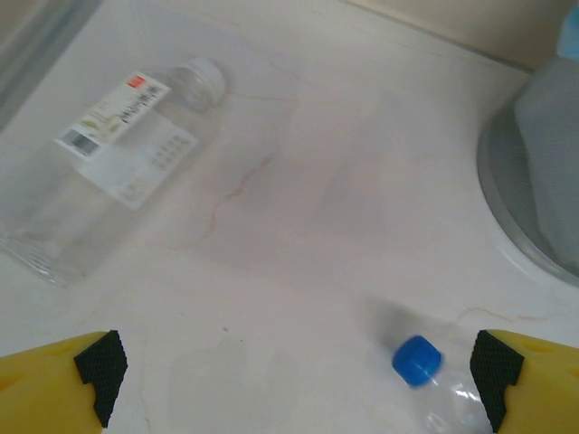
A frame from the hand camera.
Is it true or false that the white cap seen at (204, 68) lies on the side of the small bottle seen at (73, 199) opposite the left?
true
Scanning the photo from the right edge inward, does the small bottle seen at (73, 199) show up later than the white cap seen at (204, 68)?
yes
